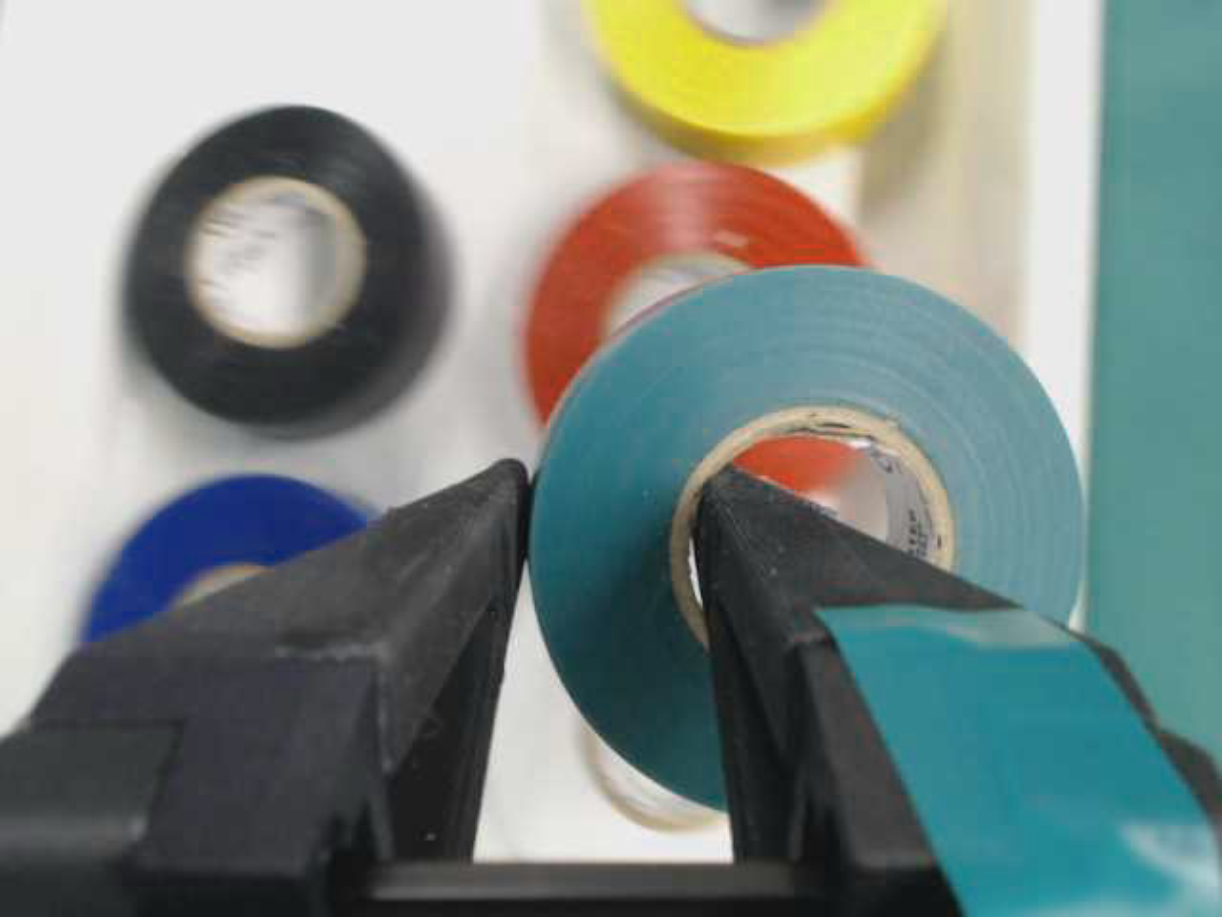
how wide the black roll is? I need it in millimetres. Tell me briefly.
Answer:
About 67 millimeters, judging by the image.
